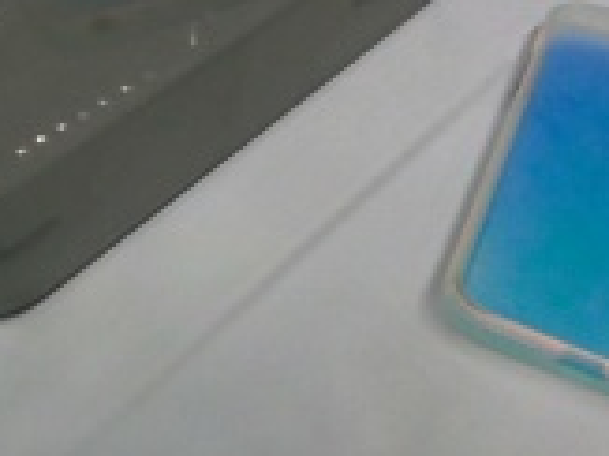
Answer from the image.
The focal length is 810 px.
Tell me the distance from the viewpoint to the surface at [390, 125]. It's about 0.273 metres away.
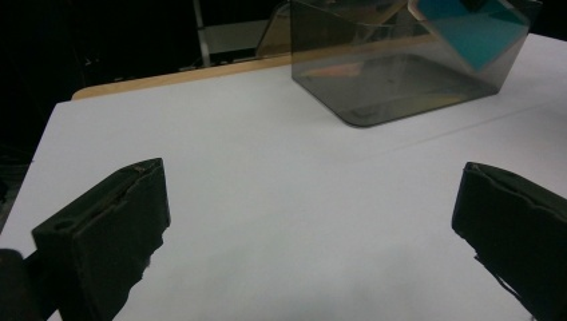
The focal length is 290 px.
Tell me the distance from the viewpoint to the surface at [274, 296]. It's about 0.162 metres away.
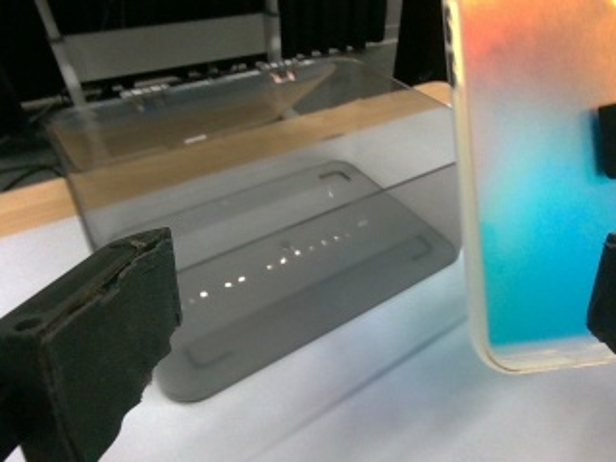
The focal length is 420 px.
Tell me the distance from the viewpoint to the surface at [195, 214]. It's about 0.349 metres away.
